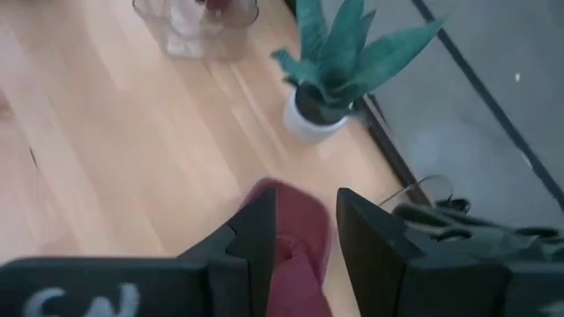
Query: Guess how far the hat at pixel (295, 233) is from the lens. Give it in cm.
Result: I'd estimate 43.7 cm.
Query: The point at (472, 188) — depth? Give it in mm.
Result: 1494 mm, roughly.
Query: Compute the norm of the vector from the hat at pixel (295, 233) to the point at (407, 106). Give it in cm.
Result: Best guess: 133.9 cm.
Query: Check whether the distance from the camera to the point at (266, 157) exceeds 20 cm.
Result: yes
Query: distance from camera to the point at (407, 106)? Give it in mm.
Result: It's 1537 mm away.
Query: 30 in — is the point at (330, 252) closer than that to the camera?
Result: yes
